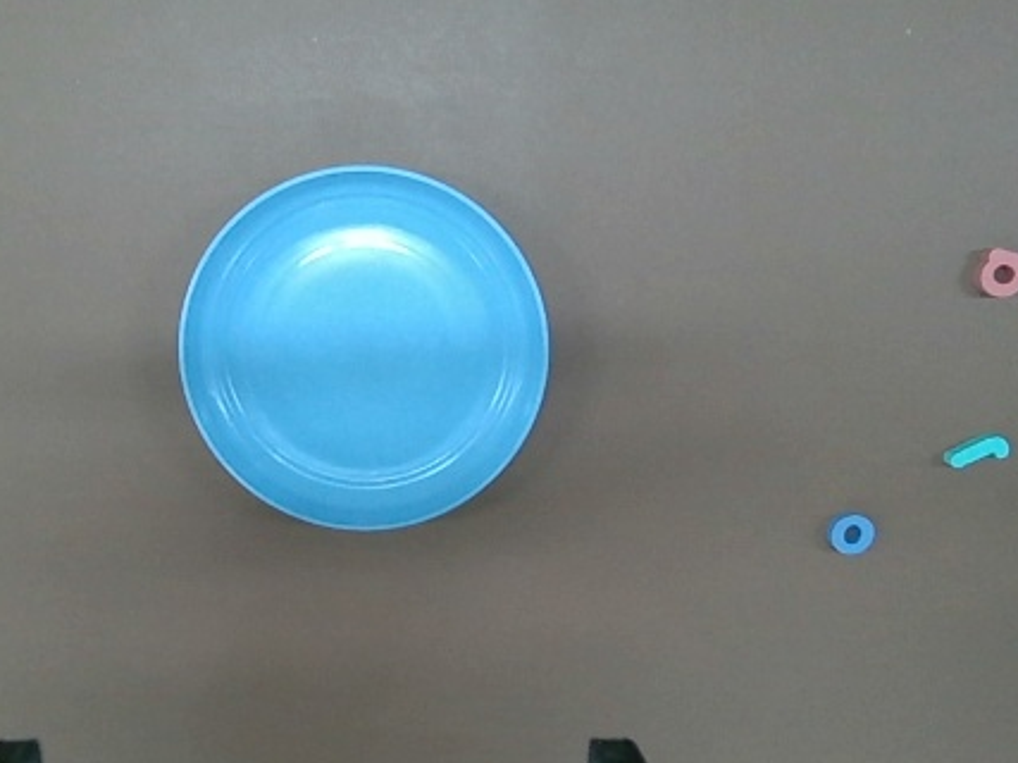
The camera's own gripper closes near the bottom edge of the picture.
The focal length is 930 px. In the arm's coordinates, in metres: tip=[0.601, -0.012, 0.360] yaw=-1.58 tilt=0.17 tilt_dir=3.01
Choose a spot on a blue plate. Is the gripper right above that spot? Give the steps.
Blue plate: at (363, 351)
Going straight down, the gripper lands at: (371, 357)
Gap right in the picture ≈ -0.004 m
Gap up in the picture ≈ 0.004 m
Picture right, in the arm's axes = (cos(yaw), sin(yaw)) = (cos(-1.58), sin(-1.58)) = (-0.009, -1.000)
Picture up, in the arm's axes = (-sin(yaw), cos(yaw)) = (1.000, -0.009)
Move = gap right × picture right + gap up × picture up = -0.004 × (-0.009, -1.000) + 0.004 × (1.000, -0.009) = (0.004, 0.004) m
Target = tip + move = (0.601, -0.012) + (0.004, 0.004) = (0.605, -0.008) m
Length of the move = √(0.004² + 0.004²) = 0.006 m
Lined up (within 0.02 m)? 0.006 < 0.02, so yes
